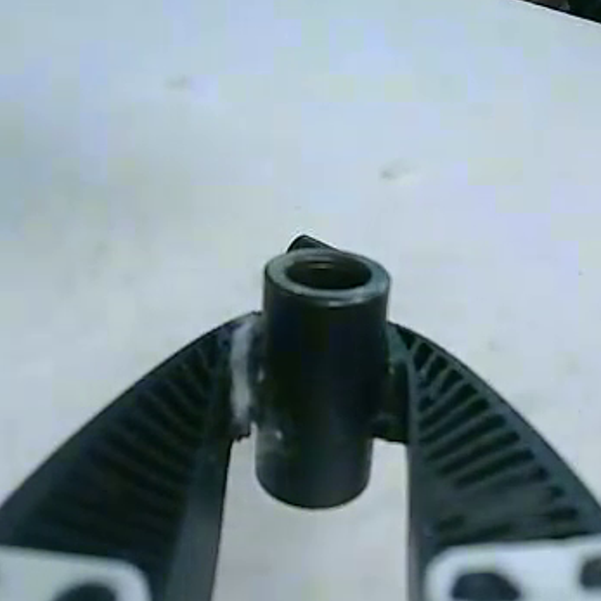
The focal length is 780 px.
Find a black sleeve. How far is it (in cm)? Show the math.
Pixel: (323, 371)
Edges: (305, 508), (327, 246)
Size in the image = sqrt((327 - 305)^2 + (508 - 246)^2) = 263 px
True size: about 4.3 cm
Distance = focal length * true size / size in the image = 780 * 4.3 / 263 = 12.8 cm
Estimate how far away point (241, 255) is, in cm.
30.6
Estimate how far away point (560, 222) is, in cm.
32.7
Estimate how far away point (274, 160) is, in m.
0.358
